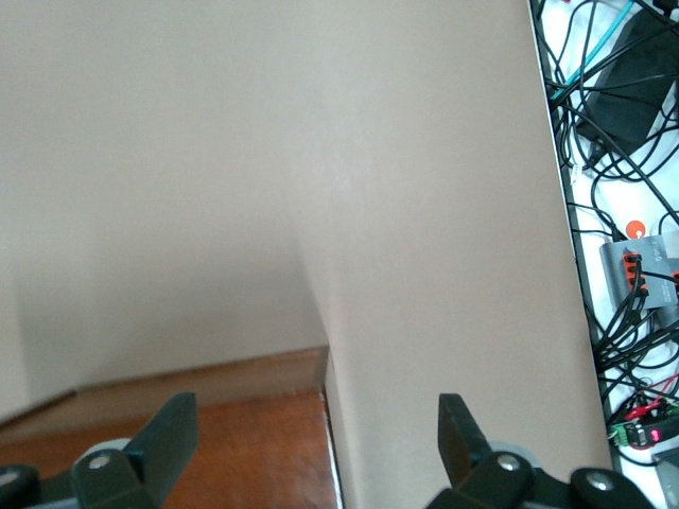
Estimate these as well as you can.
What's the distance from my viewpoint to the box at (212, 424)? In cm, please. Just the number. Answer: 33.8
Q: distance between the point at (650, 331) and the box at (212, 424)? In cm, please. Just the number. Answer: 57.4
How far into the scene is the point at (650, 331), counting from the camera? In cm, please. Just the number. Answer: 55.7
